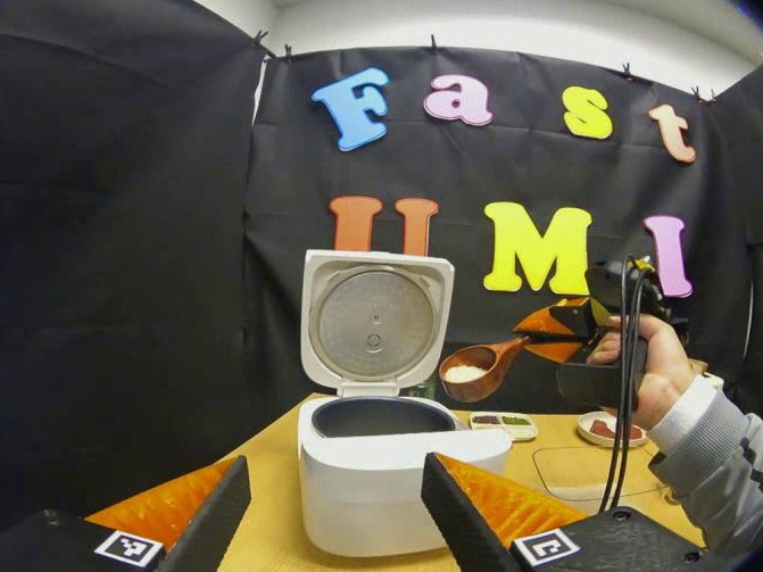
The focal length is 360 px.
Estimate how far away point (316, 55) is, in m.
1.128
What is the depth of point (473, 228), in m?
1.056
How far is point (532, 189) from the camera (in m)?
1.012
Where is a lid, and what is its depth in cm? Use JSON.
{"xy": [378, 293], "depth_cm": 52.4}
